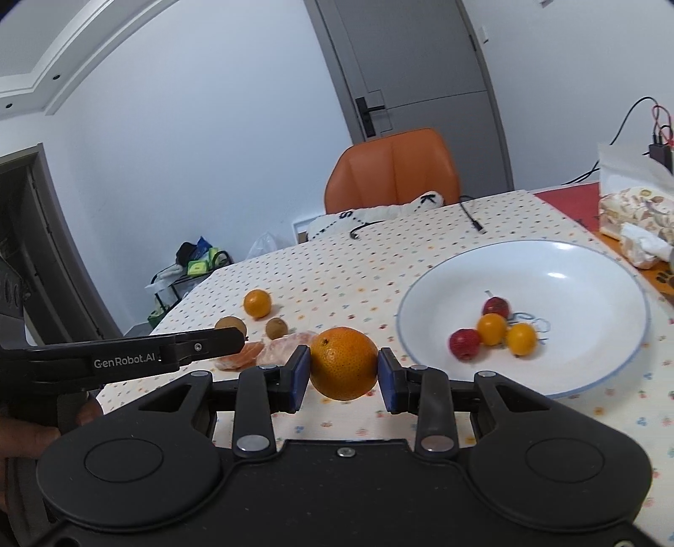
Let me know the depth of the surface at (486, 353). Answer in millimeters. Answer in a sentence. The camera is separated from the surface at (486, 353) by 220 mm.
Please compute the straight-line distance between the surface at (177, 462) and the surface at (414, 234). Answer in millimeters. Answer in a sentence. Measured point to point, the surface at (177, 462) and the surface at (414, 234) are 497 mm apart.
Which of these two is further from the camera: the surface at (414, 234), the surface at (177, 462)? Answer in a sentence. Of the surface at (414, 234) and the surface at (177, 462), the camera is farther from the surface at (414, 234).
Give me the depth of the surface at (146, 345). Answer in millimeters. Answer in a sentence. From where the picture was taken, the surface at (146, 345) is about 113 mm away.
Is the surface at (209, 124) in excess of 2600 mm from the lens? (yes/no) No
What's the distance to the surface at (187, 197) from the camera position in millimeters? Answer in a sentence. The picture puts the surface at (187, 197) at a depth of 1871 mm.
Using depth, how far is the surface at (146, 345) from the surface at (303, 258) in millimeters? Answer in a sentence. Measured in 3D, the distance from the surface at (146, 345) to the surface at (303, 258) is 456 mm.
